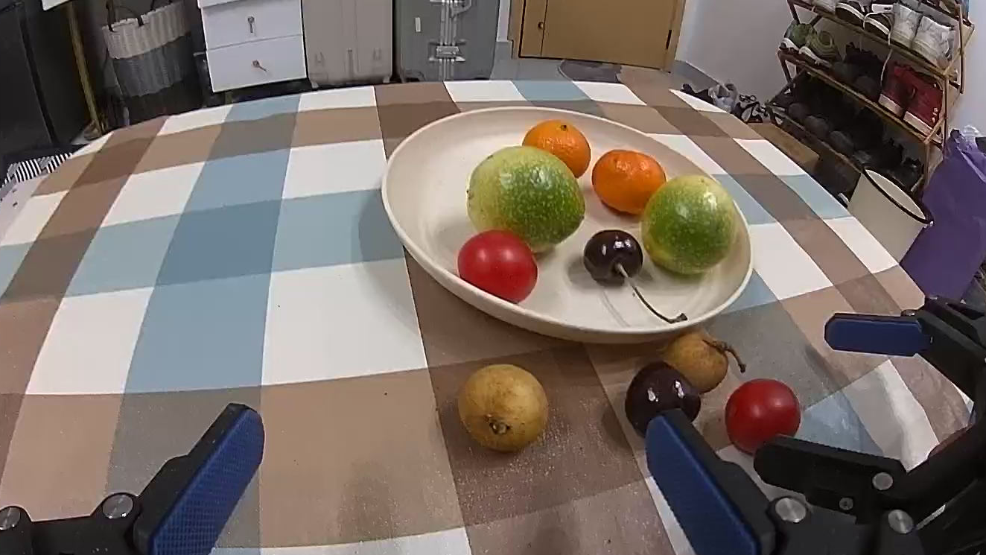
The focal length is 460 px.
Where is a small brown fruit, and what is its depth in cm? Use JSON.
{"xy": [500, 402], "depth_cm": 13.5}
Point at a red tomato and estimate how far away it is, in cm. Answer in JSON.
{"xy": [496, 261], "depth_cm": 17.4}
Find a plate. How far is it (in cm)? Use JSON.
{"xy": [426, 180], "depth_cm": 25.1}
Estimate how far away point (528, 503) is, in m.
0.134
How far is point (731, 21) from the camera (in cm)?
163.1
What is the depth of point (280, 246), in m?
0.221
